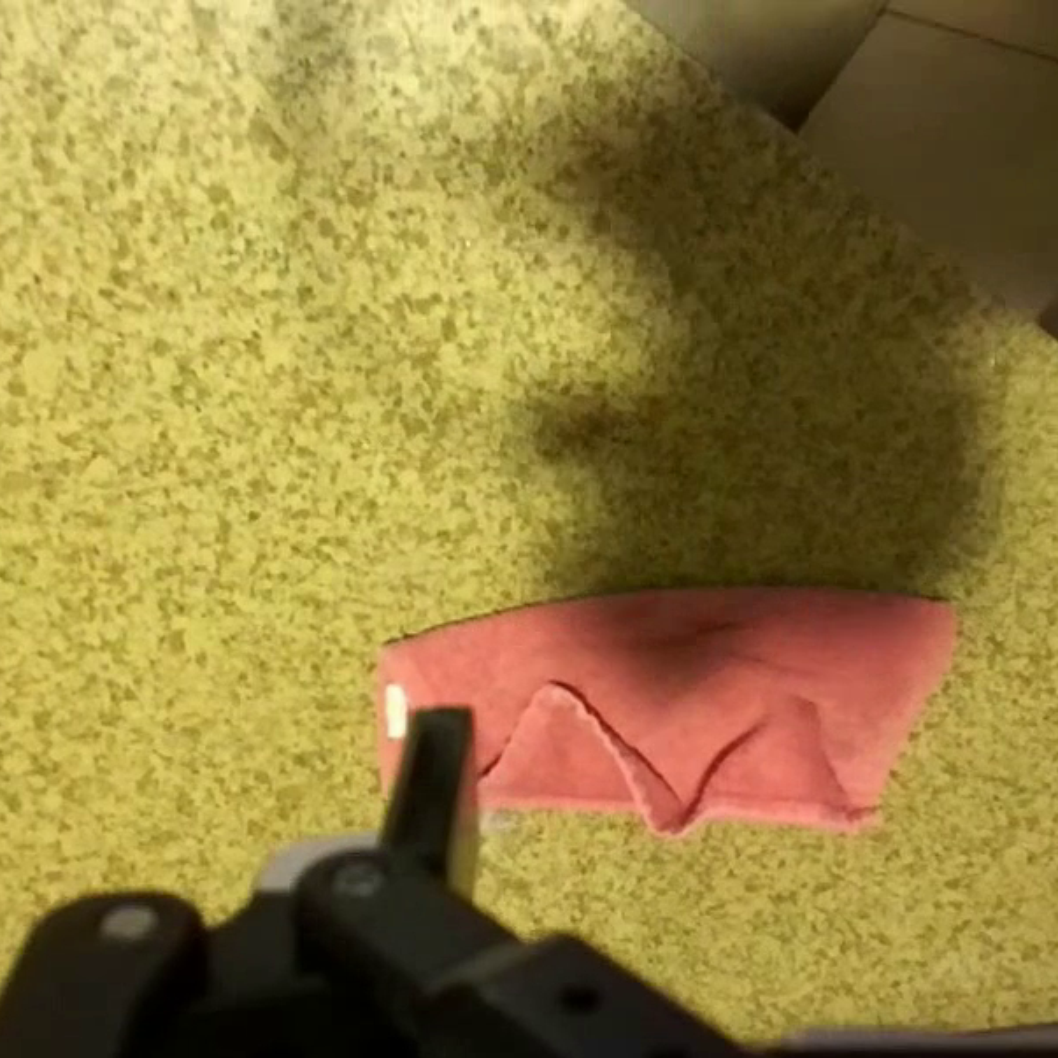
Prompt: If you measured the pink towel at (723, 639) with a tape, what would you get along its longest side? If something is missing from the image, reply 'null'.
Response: About 26.3cm

